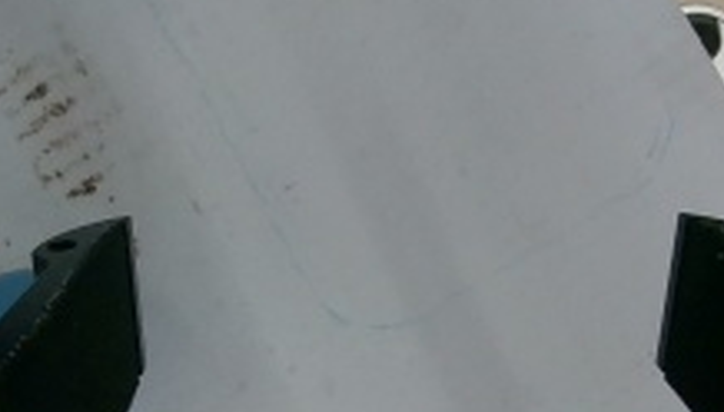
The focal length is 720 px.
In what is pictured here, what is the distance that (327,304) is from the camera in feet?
1.000

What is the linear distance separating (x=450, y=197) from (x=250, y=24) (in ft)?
0.371

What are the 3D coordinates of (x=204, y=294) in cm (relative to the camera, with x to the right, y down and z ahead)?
(-6.6, 3.7, 30.0)

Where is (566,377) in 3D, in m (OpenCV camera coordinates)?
(0.087, 0.073, 0.313)

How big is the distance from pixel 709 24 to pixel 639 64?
0.177ft

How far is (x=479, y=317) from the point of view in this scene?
0.311 metres

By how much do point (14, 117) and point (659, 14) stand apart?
28.3 centimetres

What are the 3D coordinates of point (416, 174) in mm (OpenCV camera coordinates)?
(23, -13, 312)

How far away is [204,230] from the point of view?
30.2 centimetres

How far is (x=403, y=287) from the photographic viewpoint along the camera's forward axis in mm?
308

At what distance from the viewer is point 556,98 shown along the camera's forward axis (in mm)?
320

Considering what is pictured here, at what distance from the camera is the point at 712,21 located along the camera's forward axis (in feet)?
1.148

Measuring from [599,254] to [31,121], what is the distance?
249mm

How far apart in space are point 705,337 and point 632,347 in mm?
231

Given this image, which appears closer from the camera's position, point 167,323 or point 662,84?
point 167,323

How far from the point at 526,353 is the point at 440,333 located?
0.038 m

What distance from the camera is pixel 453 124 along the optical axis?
0.315 metres

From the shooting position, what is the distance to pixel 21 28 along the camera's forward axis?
0.300 m

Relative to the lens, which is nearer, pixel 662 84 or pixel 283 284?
pixel 283 284

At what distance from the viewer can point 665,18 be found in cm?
32.7
